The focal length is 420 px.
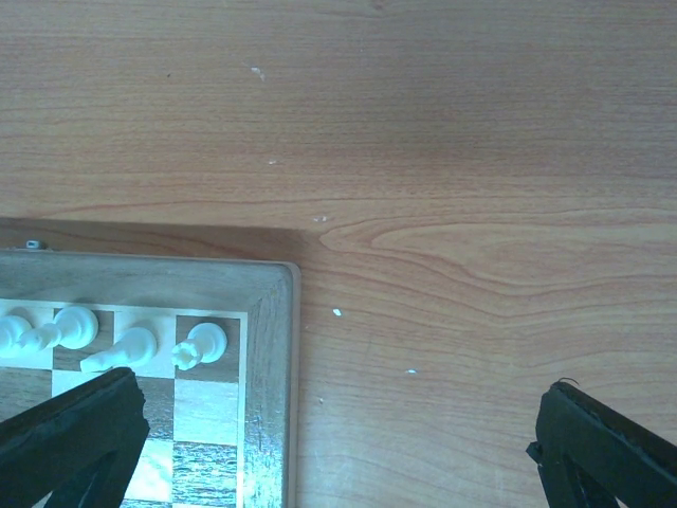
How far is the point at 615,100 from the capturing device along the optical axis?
19.7 cm

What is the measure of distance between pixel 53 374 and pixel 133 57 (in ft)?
0.537

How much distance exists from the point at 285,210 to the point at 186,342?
0.081 meters

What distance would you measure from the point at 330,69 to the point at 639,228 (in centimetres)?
16.9

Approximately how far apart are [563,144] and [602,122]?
21 millimetres

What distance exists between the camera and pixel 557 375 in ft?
0.665

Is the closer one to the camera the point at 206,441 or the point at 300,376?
the point at 206,441

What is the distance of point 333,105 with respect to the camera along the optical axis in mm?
207

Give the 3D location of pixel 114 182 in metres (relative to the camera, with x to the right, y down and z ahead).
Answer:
(-0.118, -0.037, 0.217)

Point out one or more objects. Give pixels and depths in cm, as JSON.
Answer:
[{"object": "wooden worktop", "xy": [444, 159], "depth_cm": 20.4}]

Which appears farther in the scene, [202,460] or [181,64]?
[181,64]

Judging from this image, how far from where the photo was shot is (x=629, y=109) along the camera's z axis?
0.644 feet

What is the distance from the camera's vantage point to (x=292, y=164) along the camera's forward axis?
8.25 inches

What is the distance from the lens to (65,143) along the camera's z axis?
0.219 metres

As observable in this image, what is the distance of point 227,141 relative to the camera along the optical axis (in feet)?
0.695

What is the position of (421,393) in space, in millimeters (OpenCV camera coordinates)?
(42, 70, 208)

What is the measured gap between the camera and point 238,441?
0.191m
